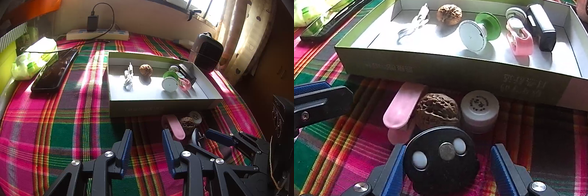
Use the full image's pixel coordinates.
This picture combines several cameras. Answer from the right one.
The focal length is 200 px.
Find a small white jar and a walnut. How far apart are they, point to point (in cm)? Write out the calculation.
Small white jar: pixel (480, 109), depth: about 13.4 cm
Walnut: pixel (450, 13), depth: about 21.8 cm
Gap across the image: about 10.8 cm
Depth gap = 21.8 - 13.4 = 8.4 cm
Straight-line distance = sqrt(gap across the image^2 + depth gap^2) = sqrt(10.8^2 + 8.4^2) = 13.7 cm
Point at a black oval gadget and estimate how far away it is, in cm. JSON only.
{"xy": [441, 163], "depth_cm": 10.8}
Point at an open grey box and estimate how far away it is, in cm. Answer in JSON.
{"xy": [546, 88], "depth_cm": 13.8}
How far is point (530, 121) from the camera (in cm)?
14.6
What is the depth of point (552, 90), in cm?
13.8
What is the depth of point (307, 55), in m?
0.234
